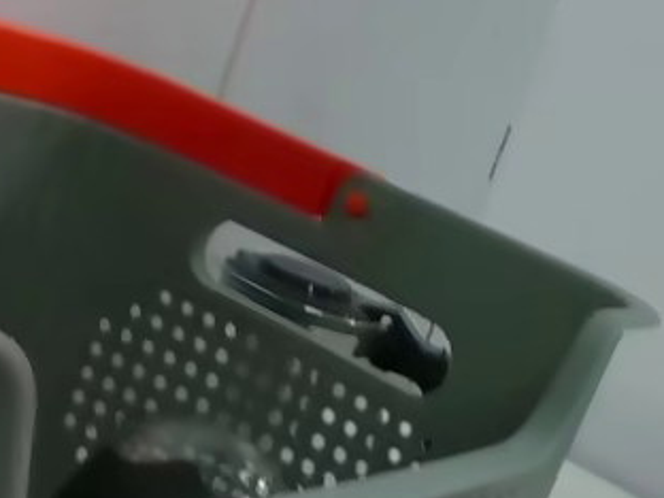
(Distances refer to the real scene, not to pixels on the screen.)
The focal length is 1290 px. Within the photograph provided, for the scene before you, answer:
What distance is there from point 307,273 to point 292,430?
159 millimetres

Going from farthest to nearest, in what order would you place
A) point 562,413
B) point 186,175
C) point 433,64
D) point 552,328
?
1. point 433,64
2. point 186,175
3. point 552,328
4. point 562,413

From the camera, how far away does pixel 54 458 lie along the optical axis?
0.51m

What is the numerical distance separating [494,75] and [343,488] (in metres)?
0.76

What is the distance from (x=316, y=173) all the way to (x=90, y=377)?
12.0 centimetres

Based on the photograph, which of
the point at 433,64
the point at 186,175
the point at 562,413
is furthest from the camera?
the point at 433,64

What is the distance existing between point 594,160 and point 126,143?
1.745 feet

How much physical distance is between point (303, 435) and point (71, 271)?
113mm

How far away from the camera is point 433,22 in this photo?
0.89 m

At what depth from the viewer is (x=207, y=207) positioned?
0.48 m

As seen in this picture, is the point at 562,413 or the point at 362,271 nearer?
the point at 562,413

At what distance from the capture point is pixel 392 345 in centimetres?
60.4

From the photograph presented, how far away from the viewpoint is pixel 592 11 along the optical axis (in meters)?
0.95

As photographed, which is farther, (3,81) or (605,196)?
(605,196)

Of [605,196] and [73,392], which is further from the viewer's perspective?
[605,196]

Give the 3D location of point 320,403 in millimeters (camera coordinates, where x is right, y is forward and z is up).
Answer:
(-4, 460, -55)

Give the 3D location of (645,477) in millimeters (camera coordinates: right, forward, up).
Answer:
(227, 924, -166)

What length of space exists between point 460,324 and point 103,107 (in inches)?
6.39

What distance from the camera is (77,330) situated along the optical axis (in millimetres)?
501

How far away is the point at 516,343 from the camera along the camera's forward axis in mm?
416

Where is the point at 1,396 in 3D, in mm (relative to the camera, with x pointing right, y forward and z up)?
(-40, 158, -18)

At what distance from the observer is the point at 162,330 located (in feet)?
1.61

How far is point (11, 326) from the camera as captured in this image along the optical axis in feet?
1.64
